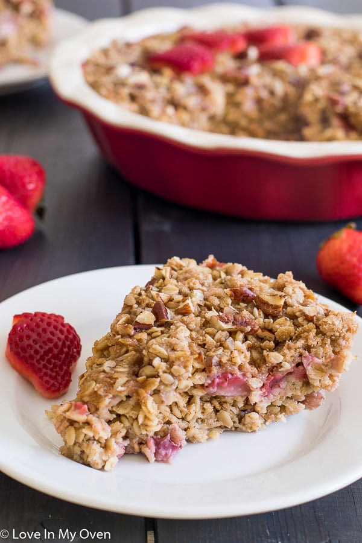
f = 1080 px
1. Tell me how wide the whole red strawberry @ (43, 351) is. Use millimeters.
approximately 27 mm
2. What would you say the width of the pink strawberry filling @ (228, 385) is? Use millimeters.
approximately 8 mm
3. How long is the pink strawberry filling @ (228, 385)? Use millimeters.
approximately 15 mm
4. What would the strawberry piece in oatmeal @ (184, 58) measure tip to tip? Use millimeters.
approximately 36 mm
